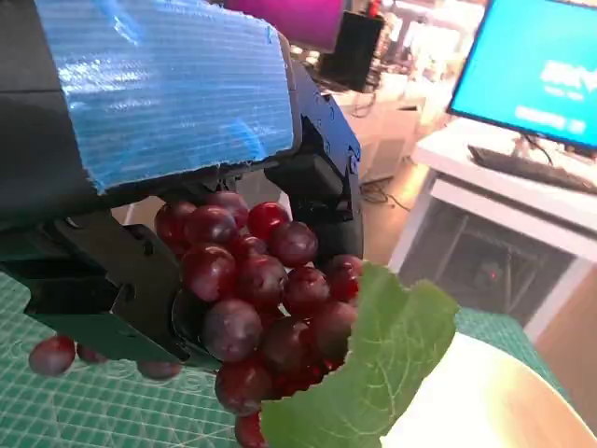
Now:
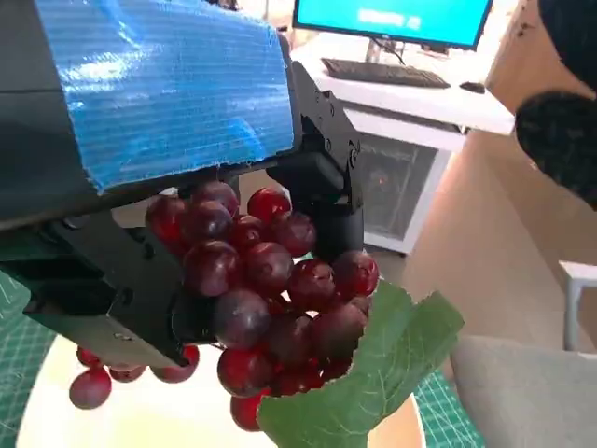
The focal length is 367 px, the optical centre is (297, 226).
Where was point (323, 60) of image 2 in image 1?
[470, 147]
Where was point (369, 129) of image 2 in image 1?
[506, 222]
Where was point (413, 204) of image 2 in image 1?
[533, 310]
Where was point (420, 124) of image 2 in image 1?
[567, 228]
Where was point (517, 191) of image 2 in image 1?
out of view
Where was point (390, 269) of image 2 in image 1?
hidden
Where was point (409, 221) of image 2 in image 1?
[524, 327]
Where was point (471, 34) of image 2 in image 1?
out of view
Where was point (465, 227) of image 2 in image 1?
[589, 351]
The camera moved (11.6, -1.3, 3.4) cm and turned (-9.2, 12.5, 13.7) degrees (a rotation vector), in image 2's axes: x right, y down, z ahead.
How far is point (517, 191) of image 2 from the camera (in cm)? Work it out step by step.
Same point in image 1: out of view, so can't triangulate
Depth by eye ≈ 251.2 cm
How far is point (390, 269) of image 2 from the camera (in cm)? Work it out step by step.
Same point in image 1: hidden, so can't triangulate
Depth by eye ≈ 160.2 cm
